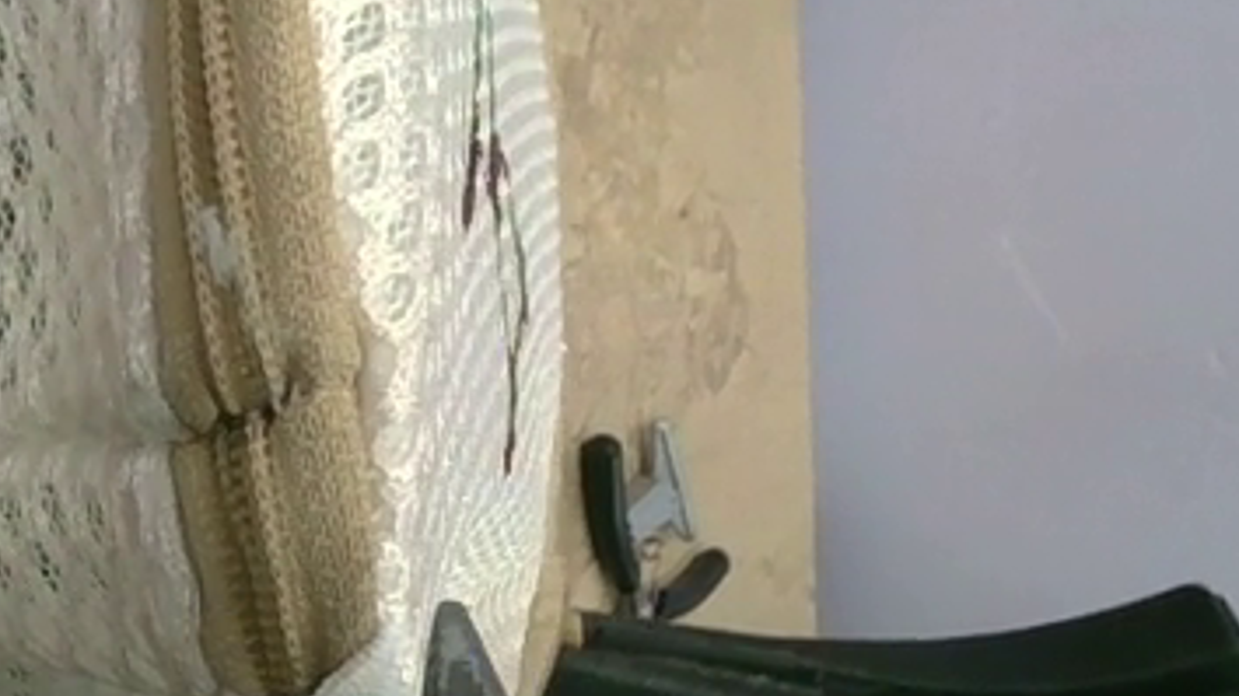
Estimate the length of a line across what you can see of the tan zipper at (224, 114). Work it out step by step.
Real size ≈ 1.0 cm
Edges: (155, 120), (319, 108)
Apparent size = √((319 − 155)² + (120 − 108)²) = 164 px
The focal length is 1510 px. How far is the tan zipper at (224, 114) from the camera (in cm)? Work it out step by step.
Depth = focal length × real size ÷ apparent size = 1510 × 1.0 ÷ 164 = 9.2 cm
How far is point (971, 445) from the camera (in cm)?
70.1
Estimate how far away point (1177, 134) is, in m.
0.64
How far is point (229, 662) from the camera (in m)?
0.10
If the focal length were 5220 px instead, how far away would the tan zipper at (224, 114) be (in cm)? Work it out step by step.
Depth = focal length × real size ÷ apparent size = 5220 × 1.0 ÷ 164 = 31.8 cm
